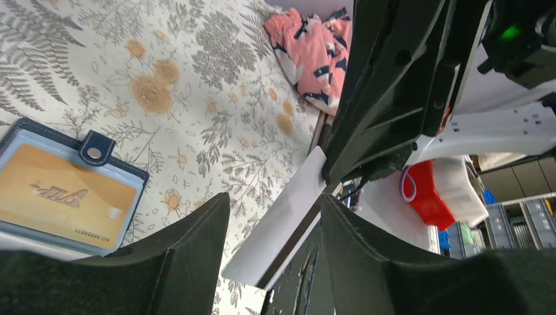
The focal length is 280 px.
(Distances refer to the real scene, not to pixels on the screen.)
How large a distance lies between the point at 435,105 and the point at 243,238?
24.3 cm

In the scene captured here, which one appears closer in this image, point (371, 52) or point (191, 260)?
point (191, 260)

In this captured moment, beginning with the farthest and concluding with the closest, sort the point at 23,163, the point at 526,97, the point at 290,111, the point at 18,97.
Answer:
1. the point at 526,97
2. the point at 290,111
3. the point at 18,97
4. the point at 23,163

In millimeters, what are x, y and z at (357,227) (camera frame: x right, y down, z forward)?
(26, 22, 93)

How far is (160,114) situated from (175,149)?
4.1 cm

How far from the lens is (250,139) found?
39.4 centimetres

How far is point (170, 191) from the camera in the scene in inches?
11.19

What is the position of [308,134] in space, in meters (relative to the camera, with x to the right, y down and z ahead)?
(0.052, -0.046, 0.510)

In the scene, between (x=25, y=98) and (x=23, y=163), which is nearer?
(x=23, y=163)

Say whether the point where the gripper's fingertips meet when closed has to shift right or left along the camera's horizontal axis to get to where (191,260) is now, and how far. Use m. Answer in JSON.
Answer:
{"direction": "left", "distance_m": 0.025}

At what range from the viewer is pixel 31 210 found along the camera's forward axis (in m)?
0.193

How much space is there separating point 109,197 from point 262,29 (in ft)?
1.353

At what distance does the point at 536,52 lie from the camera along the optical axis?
8.28 inches

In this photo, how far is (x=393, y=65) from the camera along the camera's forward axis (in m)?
0.153

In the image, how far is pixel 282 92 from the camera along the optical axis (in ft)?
1.629

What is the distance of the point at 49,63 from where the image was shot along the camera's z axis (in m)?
0.242

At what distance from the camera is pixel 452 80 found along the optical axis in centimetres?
16.4

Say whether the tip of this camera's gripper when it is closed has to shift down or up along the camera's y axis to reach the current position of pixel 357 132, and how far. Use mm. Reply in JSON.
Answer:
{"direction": "up", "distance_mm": 35}

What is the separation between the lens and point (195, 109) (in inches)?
13.49

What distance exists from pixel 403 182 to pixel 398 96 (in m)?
0.651

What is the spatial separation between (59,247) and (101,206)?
39 millimetres

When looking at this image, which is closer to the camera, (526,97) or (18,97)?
(18,97)

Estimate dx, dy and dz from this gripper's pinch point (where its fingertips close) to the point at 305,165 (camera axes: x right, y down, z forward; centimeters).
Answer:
(1.6, -1.6, 0.6)

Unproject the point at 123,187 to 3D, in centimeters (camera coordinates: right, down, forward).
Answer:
(-13.4, 2.3, 24.1)

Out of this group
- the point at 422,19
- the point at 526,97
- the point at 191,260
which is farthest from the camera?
the point at 526,97

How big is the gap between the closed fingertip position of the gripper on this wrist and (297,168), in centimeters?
30.5

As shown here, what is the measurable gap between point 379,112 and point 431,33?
0.163 feet
